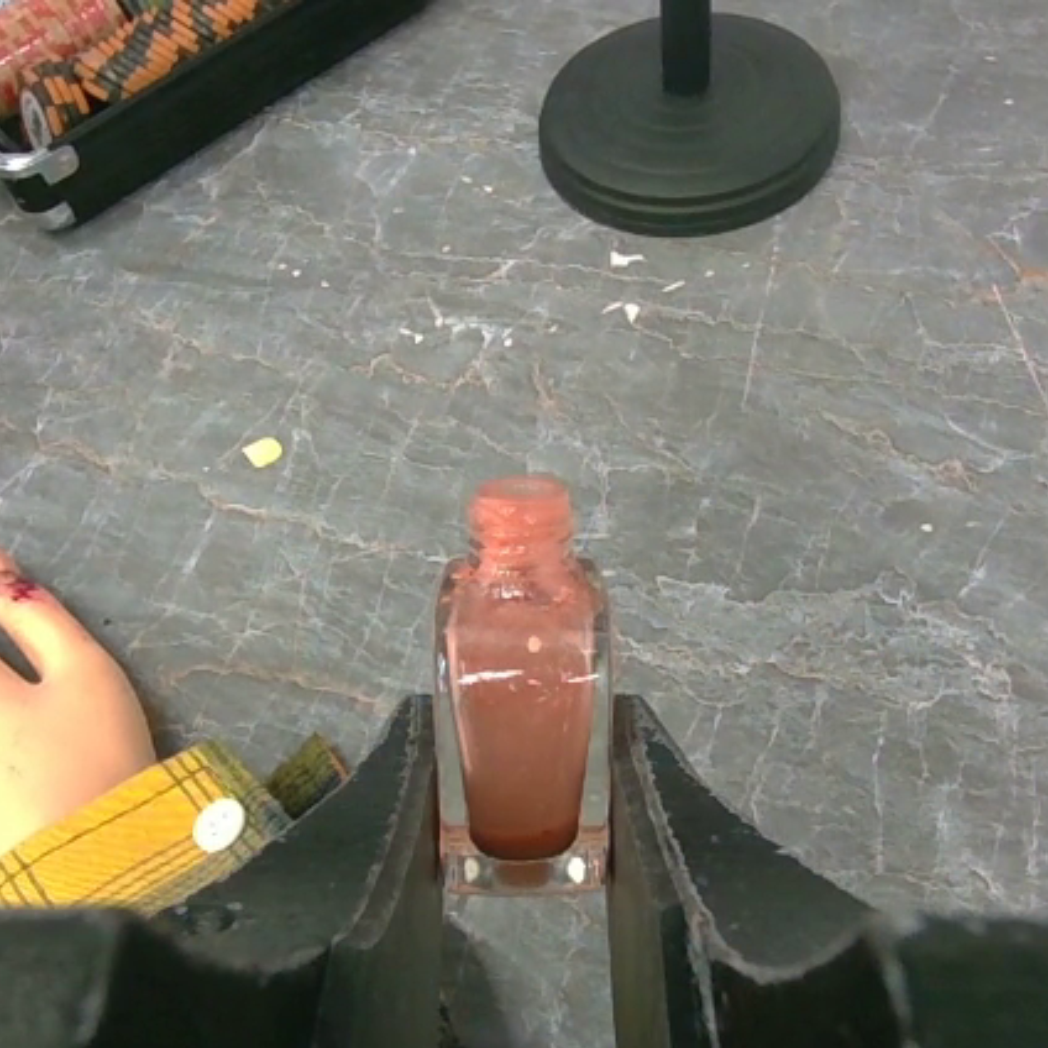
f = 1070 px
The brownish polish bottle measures 1.9 centimetres across.
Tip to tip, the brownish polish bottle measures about 4.8 centimetres.
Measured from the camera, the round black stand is 37.7 centimetres away.
